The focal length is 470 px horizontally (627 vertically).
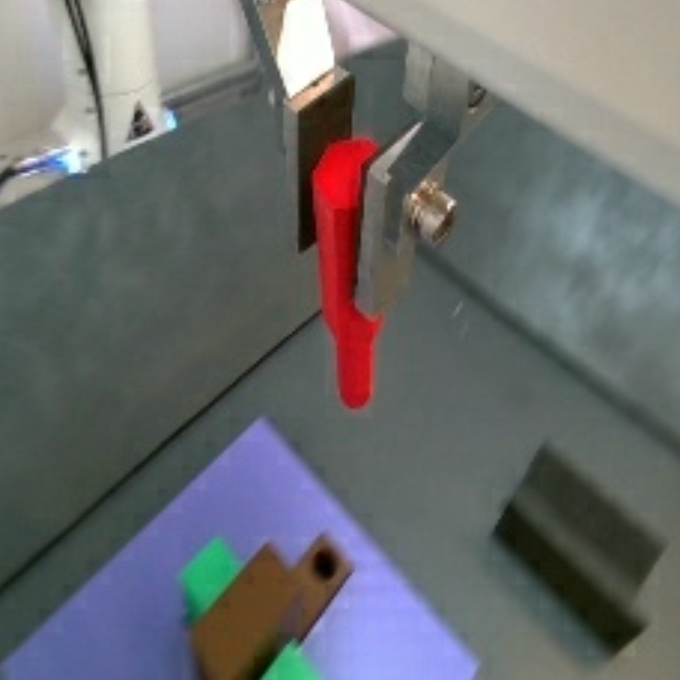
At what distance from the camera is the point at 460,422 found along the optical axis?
526mm

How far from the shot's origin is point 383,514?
1.473ft

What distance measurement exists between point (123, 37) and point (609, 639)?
0.644m

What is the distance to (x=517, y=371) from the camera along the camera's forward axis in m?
0.581

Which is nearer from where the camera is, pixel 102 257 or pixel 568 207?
pixel 102 257

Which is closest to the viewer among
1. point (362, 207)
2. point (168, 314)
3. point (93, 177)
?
point (362, 207)

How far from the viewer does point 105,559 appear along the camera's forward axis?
38.9 cm

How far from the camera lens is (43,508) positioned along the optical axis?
382 millimetres

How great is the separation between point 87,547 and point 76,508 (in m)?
0.028

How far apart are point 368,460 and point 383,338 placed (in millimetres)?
139

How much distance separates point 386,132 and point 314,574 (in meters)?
0.479

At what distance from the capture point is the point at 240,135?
1.703 feet

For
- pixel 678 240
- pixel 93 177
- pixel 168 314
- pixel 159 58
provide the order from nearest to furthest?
1. pixel 93 177
2. pixel 168 314
3. pixel 678 240
4. pixel 159 58

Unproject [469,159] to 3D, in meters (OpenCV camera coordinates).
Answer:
(0.183, -0.191, 0.672)

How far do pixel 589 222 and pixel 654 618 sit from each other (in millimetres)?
348

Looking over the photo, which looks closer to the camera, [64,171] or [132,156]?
[132,156]

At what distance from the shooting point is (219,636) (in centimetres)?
24.4

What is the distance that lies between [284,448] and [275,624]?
0.527 ft

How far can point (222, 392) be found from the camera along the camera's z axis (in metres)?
0.494

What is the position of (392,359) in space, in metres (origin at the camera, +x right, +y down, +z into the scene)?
(0.062, 0.018, 0.564)

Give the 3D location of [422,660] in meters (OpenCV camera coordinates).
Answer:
(0.058, 0.170, 0.329)

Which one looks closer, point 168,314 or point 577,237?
point 168,314

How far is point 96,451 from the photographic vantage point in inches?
16.24
